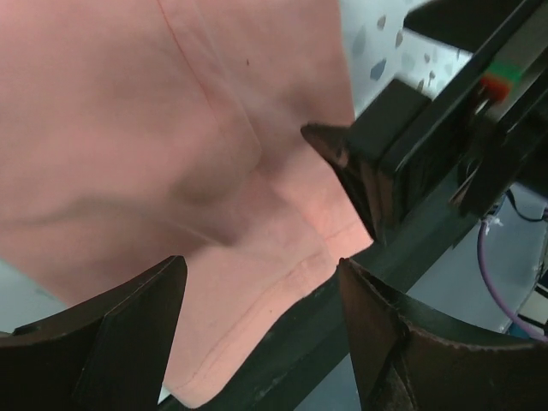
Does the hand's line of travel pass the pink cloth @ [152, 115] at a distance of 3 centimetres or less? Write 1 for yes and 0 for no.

0

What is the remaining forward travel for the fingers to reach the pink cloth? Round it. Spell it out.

Five centimetres

